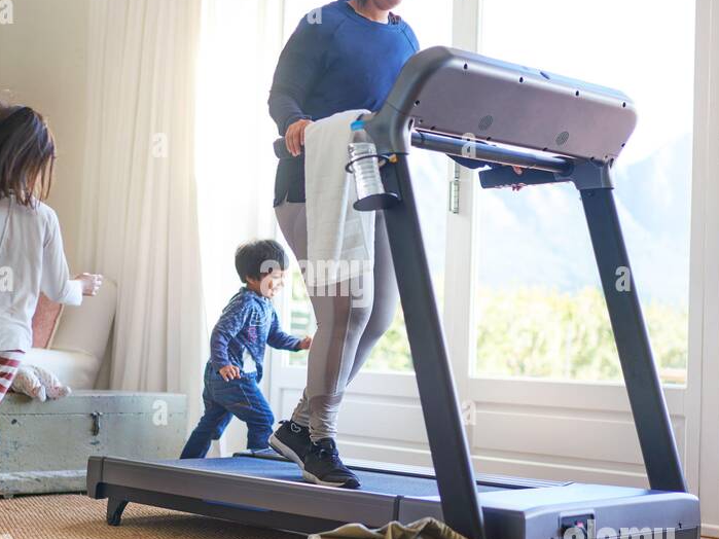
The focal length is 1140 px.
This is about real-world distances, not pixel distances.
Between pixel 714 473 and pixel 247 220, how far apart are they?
2107 millimetres

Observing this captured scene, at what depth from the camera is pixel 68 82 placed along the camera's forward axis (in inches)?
200

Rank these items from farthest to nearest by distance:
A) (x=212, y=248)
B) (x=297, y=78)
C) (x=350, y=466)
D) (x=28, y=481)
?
1. (x=212, y=248)
2. (x=28, y=481)
3. (x=350, y=466)
4. (x=297, y=78)

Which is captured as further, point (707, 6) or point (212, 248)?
point (212, 248)

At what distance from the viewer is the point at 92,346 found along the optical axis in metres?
4.41

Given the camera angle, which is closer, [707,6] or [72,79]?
[707,6]

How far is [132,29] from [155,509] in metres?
2.08

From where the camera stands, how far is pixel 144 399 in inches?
156

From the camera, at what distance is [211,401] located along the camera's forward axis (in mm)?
3564

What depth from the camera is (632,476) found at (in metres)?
3.34

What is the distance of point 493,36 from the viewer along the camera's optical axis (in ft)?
12.8

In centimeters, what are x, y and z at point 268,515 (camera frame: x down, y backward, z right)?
(58, -265, -21)

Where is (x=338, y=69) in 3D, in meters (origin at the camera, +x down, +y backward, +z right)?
(-0.44, -2.56, -0.05)

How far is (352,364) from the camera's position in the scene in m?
2.53

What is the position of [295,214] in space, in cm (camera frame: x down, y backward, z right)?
(-12, -259, -14)

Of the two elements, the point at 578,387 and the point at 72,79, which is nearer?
the point at 578,387

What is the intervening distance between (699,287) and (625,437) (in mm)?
486

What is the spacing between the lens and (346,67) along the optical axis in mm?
2562

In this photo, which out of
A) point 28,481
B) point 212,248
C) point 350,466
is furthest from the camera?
point 212,248

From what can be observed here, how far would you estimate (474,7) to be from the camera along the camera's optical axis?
12.9 ft

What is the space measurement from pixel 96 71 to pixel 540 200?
2091mm

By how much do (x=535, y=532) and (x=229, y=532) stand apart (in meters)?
1.21

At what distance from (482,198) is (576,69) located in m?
0.51
